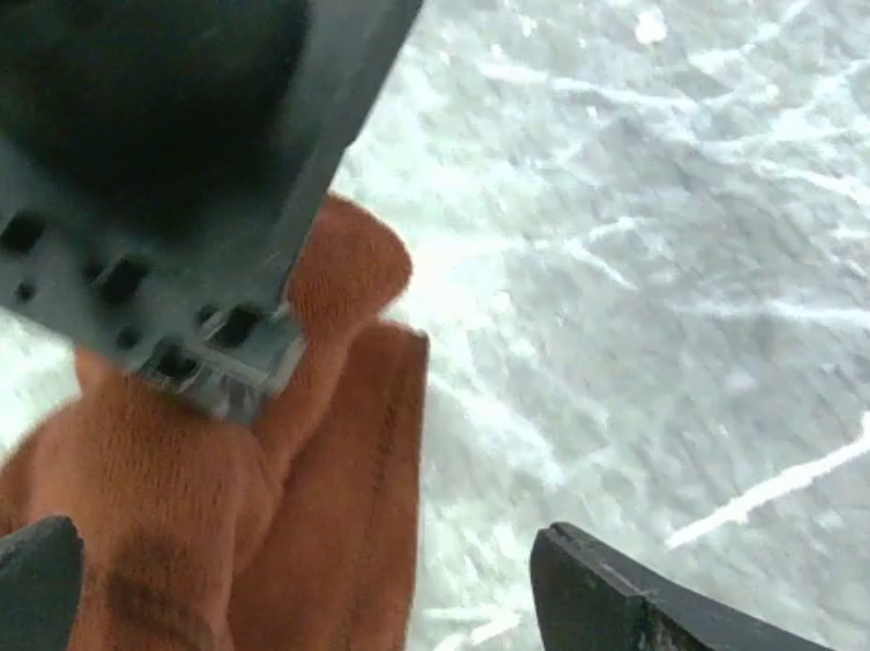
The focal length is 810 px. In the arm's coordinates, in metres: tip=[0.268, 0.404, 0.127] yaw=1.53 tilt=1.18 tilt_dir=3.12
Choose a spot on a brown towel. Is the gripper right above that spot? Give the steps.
Brown towel: at (243, 523)
Spot straight below the gripper: (335, 608)
Gap right in the image ≈ -0.017 m
Gap up in the image ≈ 0.011 m
Image right, in the arm's axes = (cos(yaw), sin(yaw)) = (cos(1.53), sin(1.53)) = (0.041, 0.999)
Image up, in the arm's axes = (-sin(yaw), cos(yaw)) = (-0.999, 0.041)
Move = gap right × image right + gap up × image up = -0.017 × (0.041, 0.999) + 0.011 × (-0.999, 0.041) = (-0.012, -0.017) m
Target = tip + move = (0.268, 0.404) + (-0.012, -0.017) = (0.256, 0.387) m
Distance to move = √((-0.012)² + (-0.017)²) = 0.021 m
Lined up (within 0.02 m)? 0.021 ≥ 0.02, so no
